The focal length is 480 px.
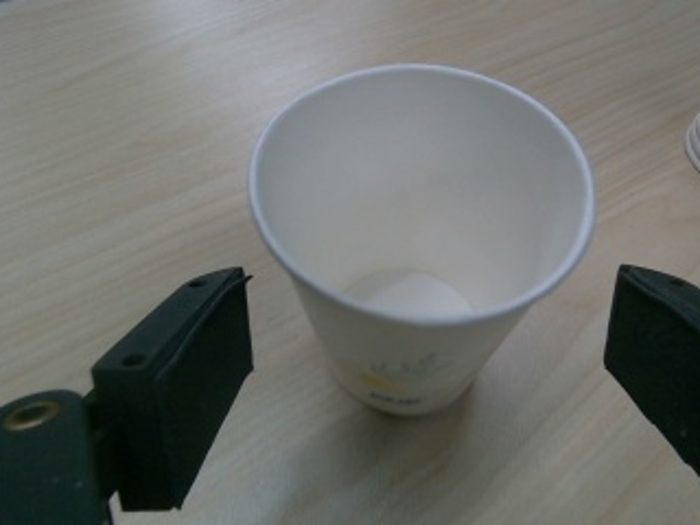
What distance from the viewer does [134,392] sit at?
65mm

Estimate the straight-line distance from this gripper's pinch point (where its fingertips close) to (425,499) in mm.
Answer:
65

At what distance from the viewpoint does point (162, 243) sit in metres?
0.19

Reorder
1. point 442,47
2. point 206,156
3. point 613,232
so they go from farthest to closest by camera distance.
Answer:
point 442,47 → point 206,156 → point 613,232

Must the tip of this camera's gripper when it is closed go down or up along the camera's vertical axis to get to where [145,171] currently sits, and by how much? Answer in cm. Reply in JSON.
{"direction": "up", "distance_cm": 4.8}

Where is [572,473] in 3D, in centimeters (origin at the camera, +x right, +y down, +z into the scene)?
(6.7, 6.3, 13.7)

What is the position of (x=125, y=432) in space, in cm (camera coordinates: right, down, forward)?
(-3.1, 2.3, 6.7)

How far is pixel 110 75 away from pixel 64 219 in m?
0.10

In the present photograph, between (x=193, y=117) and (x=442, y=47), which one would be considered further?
(x=442, y=47)

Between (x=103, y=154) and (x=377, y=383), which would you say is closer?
(x=377, y=383)

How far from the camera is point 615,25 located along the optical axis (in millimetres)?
286

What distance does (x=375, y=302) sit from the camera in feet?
0.57

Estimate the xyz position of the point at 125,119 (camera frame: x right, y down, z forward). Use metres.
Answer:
(-0.109, -0.070, 0.239)

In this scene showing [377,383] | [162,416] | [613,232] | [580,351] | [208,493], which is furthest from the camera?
[613,232]

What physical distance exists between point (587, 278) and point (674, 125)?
11.7cm

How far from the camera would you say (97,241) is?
0.20 metres

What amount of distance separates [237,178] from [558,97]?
17.0 cm

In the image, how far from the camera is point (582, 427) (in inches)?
5.70

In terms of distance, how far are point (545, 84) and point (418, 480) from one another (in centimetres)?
21.4

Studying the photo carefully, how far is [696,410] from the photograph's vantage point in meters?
0.07

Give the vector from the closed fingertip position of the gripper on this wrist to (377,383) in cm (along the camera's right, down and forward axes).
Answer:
(-1.1, 2.2, 0.5)

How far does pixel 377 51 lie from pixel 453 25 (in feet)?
0.19

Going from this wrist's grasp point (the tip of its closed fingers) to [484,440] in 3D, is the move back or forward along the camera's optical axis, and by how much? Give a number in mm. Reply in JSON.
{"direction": "forward", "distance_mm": 31}

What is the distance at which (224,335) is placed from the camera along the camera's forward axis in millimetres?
84

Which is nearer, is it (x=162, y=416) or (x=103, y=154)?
(x=162, y=416)

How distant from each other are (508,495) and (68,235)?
0.19m

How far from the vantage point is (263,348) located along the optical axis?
165mm
